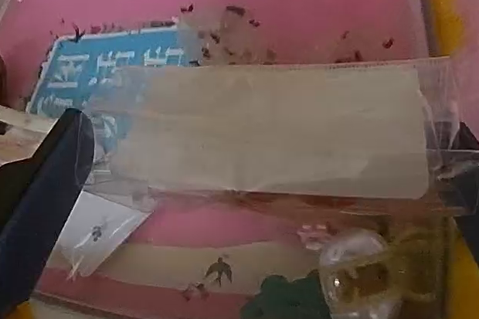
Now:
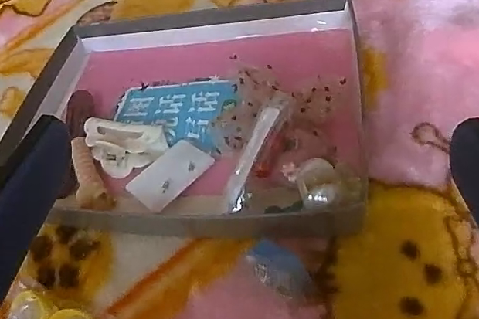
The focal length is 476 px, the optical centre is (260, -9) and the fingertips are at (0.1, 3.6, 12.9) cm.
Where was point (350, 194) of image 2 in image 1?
[416, 298]
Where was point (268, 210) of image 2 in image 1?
[266, 287]
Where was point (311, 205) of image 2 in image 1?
out of view
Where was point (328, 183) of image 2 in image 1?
[381, 290]
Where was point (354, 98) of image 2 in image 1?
[414, 64]
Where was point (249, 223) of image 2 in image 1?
out of view
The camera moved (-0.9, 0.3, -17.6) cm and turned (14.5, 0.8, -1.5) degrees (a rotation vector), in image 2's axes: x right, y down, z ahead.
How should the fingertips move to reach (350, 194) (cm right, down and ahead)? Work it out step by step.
In image 1: (416, 298)
Lens distortion: too large to triangulate
Depth ≈ 27.3 cm
Right of the camera ≈ 5.6 cm
Down from the camera ≈ 12.6 cm
Offset = (right, down, depth) - fingertips = (5.6, 12.6, 27.3) - (0.1, 3.6, 12.9) = (5.5, 9.0, 14.4) cm
If I closed now, would that point be between the fingertips? no
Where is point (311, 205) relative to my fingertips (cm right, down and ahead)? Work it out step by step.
In image 1: out of view, so can't triangulate
Depth ≈ 27.1 cm
Right of the camera ≈ 3.1 cm
Down from the camera ≈ 13.2 cm
Offset = (right, down, depth) - fingertips = (3.1, 13.2, 27.1) - (0.1, 3.6, 12.9) = (3.0, 9.6, 14.2) cm
If I closed now, would that point be between the fingertips? no
